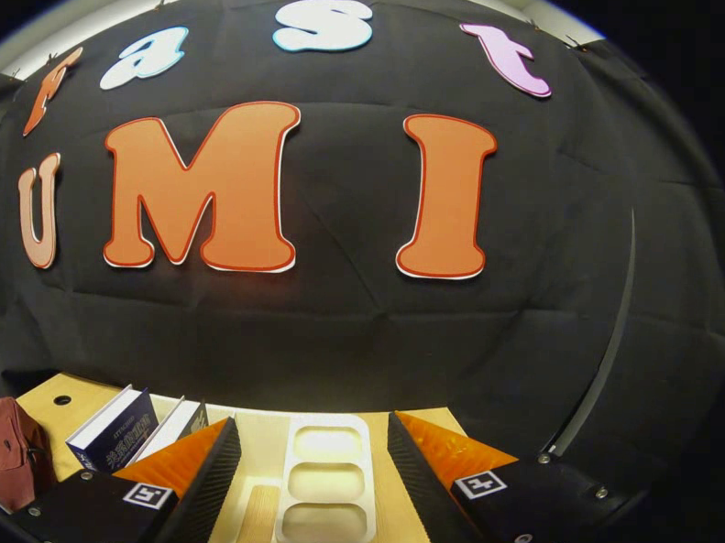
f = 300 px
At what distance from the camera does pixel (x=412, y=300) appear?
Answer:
50.0 centimeters
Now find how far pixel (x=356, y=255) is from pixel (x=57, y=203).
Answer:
62.5 centimeters
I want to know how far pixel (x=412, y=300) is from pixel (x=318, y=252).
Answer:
18.6 centimeters
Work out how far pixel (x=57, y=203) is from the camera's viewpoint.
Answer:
33.6 centimeters
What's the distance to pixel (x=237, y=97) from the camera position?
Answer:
37.4 centimeters
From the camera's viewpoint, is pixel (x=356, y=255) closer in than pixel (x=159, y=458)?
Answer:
No
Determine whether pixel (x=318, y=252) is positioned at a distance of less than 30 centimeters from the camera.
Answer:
No
